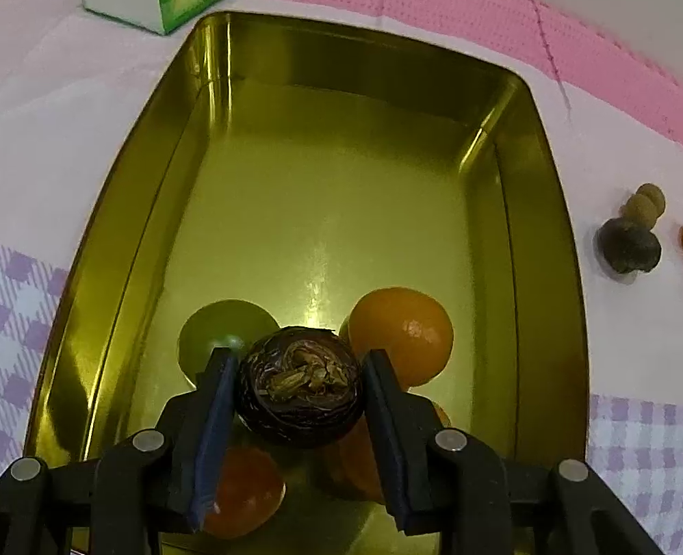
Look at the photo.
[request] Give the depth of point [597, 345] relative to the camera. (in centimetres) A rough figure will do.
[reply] 19 centimetres
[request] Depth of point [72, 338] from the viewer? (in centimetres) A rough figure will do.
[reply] 11 centimetres
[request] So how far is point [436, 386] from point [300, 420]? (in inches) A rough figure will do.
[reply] 3 inches
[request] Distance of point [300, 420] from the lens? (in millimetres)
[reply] 104 millimetres
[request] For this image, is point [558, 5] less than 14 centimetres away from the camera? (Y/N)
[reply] N
